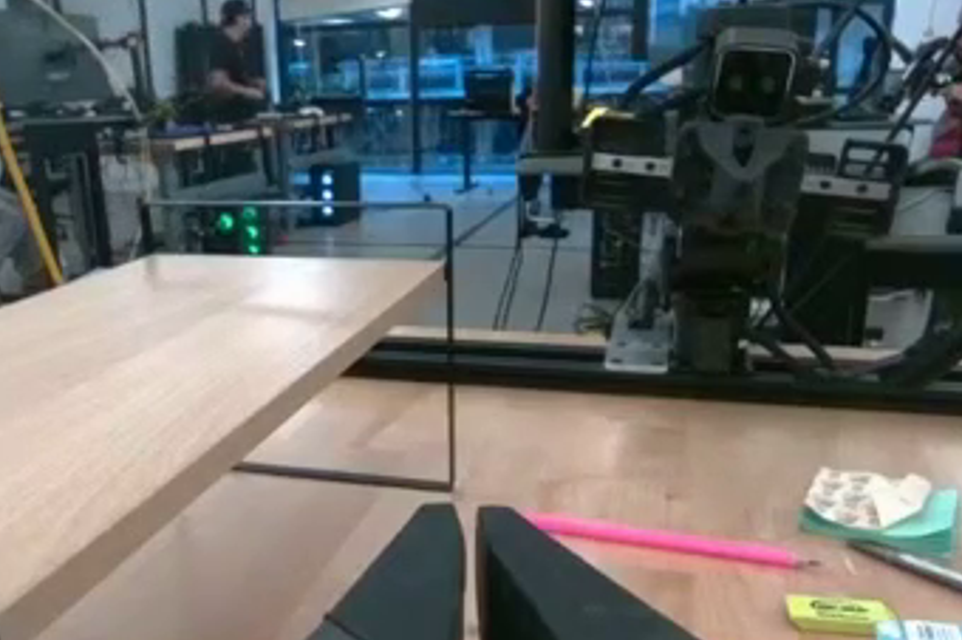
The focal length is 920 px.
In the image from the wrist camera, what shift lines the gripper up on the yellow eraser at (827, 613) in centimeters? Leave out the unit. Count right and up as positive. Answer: (+19.5, -18.7)
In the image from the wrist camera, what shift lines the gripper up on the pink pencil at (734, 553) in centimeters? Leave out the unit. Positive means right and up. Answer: (+17.4, -19.3)
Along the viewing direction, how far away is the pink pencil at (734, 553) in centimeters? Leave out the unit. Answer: 48.8
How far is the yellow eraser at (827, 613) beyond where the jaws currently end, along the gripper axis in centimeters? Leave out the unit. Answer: 26.9
